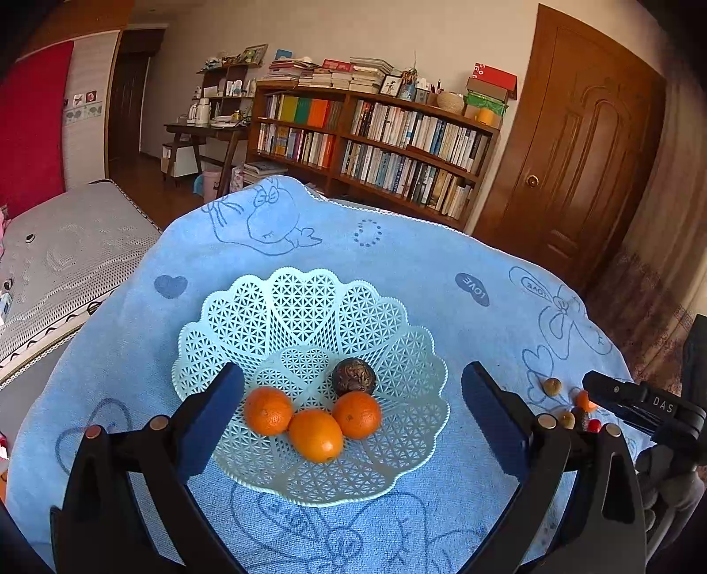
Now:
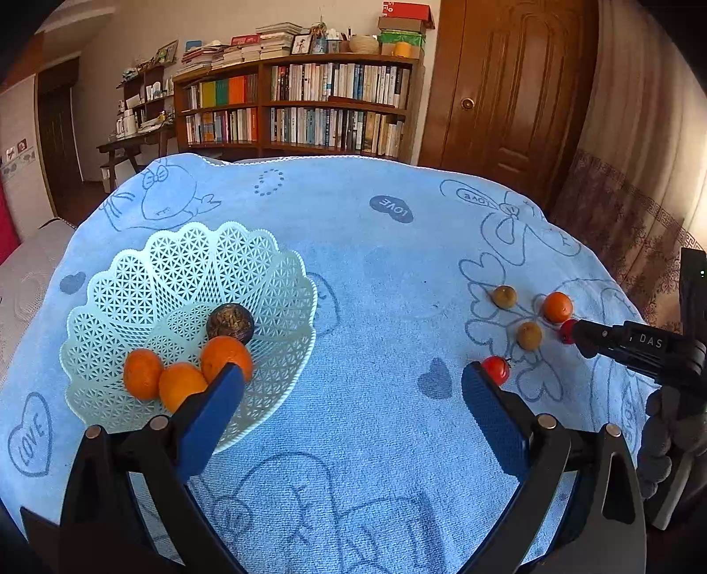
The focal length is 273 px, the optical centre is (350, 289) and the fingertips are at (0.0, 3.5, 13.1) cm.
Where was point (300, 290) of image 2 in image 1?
[426, 363]
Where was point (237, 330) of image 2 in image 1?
[366, 386]
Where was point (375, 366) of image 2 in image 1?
[462, 430]
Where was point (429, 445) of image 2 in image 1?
[492, 493]
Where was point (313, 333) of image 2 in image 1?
[446, 406]
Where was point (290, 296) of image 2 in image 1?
[414, 365]
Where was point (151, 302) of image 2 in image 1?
[265, 333]
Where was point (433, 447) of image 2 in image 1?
[494, 496]
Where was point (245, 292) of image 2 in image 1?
[363, 348]
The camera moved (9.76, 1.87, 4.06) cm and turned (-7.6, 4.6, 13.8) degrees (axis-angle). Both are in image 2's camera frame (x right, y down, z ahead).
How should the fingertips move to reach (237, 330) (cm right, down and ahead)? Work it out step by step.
Same point in image 1: (366, 386)
Lens distortion: too large to triangulate
Depth: about 19.3 cm
Right of the camera: about -8.6 cm
Down from the camera: about 3.2 cm
Offset = (right, down, depth) - fingertips = (-8.6, 3.2, 19.3) - (0.0, 3.5, 13.1) = (-8.6, -0.3, 6.2) cm
Would the fingertips close on that exact spot? no
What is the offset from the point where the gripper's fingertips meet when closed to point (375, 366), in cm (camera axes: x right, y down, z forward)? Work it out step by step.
Same point in image 1: (462, 430)
Lens distortion: too large to triangulate
Depth: about 20.9 cm
Right of the camera: about 2.0 cm
Down from the camera: about 6.1 cm
Offset = (right, down, depth) - fingertips = (2.0, 6.1, 20.9) - (0.0, 3.5, 13.1) = (2.0, 2.6, 7.8) cm
Would the fingertips close on that exact spot? no
